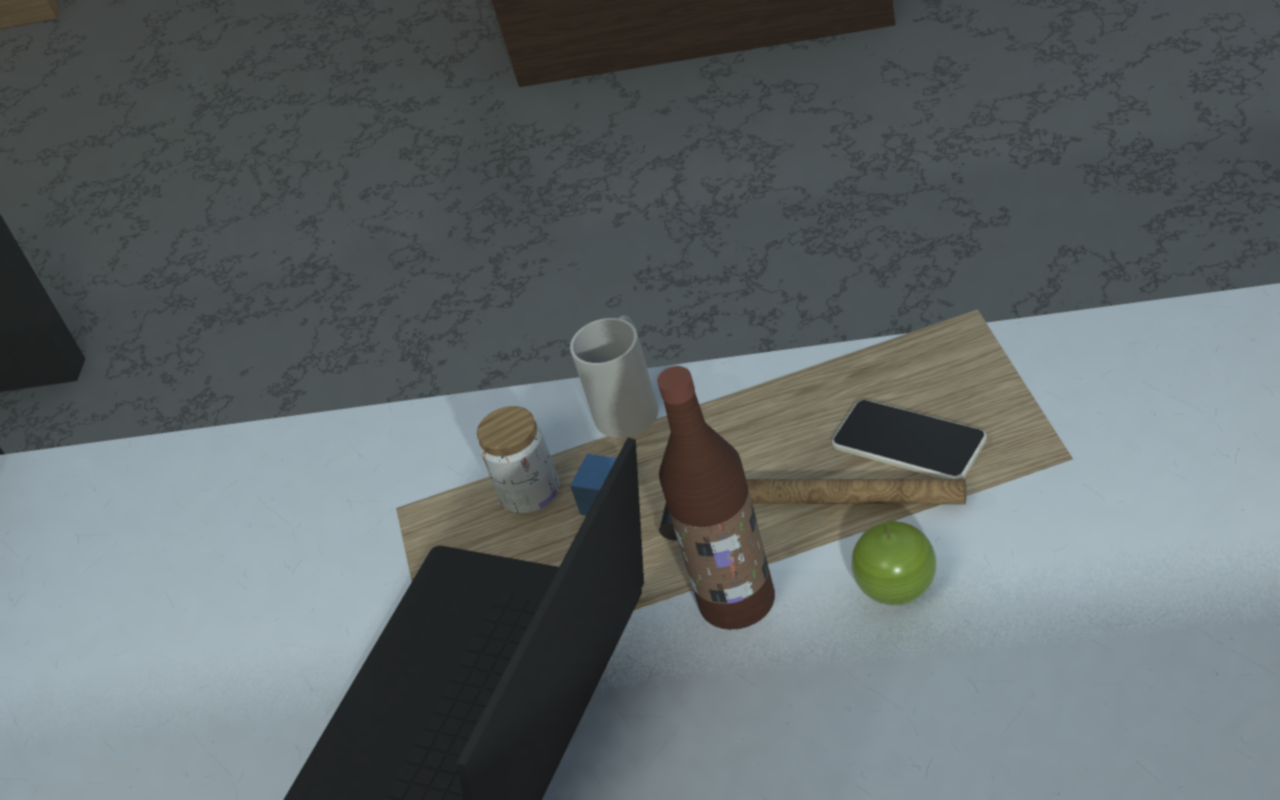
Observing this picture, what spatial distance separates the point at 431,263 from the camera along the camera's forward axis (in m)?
3.277

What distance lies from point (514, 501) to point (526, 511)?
0.060ft

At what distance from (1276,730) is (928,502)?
15.65 inches

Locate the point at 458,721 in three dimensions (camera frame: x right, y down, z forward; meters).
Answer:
(-0.171, 0.303, 1.698)

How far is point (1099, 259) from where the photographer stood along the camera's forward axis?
290.0 centimetres

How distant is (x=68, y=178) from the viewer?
375.5 cm

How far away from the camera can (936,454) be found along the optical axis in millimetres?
1814

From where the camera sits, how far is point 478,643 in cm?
176.1

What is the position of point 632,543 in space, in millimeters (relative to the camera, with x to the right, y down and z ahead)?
(-7, 135, 1696)

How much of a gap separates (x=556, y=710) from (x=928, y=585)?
365mm

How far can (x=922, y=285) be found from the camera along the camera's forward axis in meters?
2.947

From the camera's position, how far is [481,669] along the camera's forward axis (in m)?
1.737

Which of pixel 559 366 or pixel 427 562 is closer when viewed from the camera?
pixel 427 562

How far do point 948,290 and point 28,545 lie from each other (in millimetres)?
1530

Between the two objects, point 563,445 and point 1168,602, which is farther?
point 563,445

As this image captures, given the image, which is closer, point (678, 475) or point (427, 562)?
point (678, 475)

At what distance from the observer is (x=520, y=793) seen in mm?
1560
